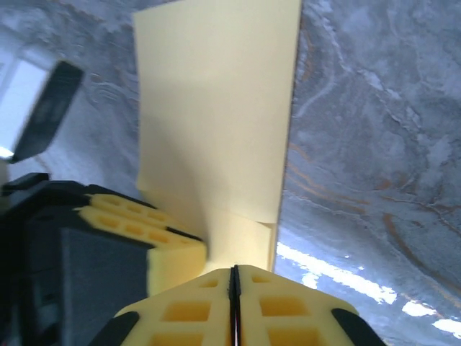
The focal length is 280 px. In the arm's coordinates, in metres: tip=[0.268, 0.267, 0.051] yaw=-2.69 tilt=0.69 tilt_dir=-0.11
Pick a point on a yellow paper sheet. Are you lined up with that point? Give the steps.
Yellow paper sheet: at (217, 59)
Spot straight below the gripper: (284, 244)
Gap right in the picture ≈ -0.032 m
Gap up in the picture ≈ 0.085 m
Picture right, in the arm's axes = (cos(yaw), sin(yaw)) = (cos(-2.69), sin(-2.69)) = (-0.900, -0.436)
Picture up, in the arm's axes = (-sin(yaw), cos(yaw)) = (0.436, -0.900)
Move = gap right × picture right + gap up × picture up = -0.032 × (-0.900, -0.436) + 0.085 × (0.436, -0.900) = (0.066, -0.063) m
Goal = tip + move = (0.268, 0.267) + (0.066, -0.063) = (0.334, 0.204) m
Length of the move = √(0.066² + (-0.063)²) = 0.091 m
Lined up (within 0.02 m)? 0.091 ≥ 0.02, so no
